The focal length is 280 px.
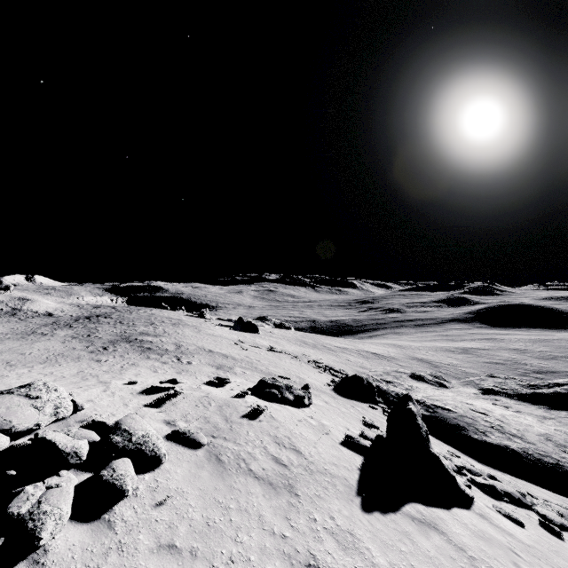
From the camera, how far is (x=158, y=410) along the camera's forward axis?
421 inches

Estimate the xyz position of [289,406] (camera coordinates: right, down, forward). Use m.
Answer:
(0.29, 6.26, 14.47)

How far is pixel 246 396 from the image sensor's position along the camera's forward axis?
13797 millimetres

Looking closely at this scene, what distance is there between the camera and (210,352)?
2831 centimetres

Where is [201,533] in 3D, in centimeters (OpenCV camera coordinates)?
(-166, 505, 574)

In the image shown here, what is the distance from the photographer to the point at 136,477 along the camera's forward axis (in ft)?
21.2

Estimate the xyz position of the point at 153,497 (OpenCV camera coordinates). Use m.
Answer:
(-2.90, 4.73, 6.29)

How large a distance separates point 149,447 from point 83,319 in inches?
1939

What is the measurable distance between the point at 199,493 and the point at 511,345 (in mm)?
92913

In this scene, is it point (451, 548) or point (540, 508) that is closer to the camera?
point (451, 548)

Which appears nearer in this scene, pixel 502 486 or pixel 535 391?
pixel 502 486

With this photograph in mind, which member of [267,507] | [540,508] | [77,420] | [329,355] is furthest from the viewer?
[329,355]

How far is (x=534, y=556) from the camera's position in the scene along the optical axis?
8.35m

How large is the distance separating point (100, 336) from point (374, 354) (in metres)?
45.8

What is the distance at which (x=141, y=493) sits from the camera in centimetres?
633

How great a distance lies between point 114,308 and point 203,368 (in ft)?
184

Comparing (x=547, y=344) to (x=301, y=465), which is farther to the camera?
(x=547, y=344)

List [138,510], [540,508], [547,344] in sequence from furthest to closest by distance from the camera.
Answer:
1. [547,344]
2. [540,508]
3. [138,510]

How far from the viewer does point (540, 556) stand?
28.0 ft

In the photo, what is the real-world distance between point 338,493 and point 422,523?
96.0 inches

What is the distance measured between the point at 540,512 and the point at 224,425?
44.1ft

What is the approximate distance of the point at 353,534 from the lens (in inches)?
271

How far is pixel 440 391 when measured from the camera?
32219 millimetres
